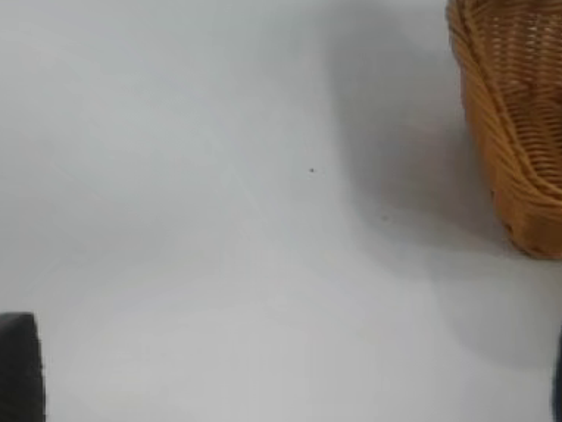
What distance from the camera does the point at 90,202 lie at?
18.42 inches

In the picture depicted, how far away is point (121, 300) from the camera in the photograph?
0.427 metres

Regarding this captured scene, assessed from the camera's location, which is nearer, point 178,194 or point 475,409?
point 475,409

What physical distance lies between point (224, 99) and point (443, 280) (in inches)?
7.79

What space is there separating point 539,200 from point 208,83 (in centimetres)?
25.7

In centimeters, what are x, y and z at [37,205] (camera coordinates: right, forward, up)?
(-14.6, 46.5, 0.4)

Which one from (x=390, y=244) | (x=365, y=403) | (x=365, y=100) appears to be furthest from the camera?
(x=365, y=100)

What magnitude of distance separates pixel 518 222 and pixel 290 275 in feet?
0.438

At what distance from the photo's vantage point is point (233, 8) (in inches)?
23.22

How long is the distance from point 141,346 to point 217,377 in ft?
0.145

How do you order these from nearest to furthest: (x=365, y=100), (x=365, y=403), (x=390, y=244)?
(x=365, y=403) < (x=390, y=244) < (x=365, y=100)

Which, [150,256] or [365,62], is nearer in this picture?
[150,256]

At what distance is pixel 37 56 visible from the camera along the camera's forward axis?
54.5cm

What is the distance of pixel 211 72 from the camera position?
544 mm

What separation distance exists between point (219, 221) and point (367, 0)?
9.72 inches

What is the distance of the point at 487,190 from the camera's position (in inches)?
19.23

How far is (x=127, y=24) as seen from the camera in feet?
1.874

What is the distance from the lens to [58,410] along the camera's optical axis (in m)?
0.388

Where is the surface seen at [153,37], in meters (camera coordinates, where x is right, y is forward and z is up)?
(-0.093, 0.563, 0.128)

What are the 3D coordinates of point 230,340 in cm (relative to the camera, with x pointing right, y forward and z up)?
(-2.7, 41.5, -7.0)

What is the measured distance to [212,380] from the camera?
1.313 feet

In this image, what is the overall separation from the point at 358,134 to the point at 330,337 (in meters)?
0.157

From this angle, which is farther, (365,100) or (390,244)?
(365,100)
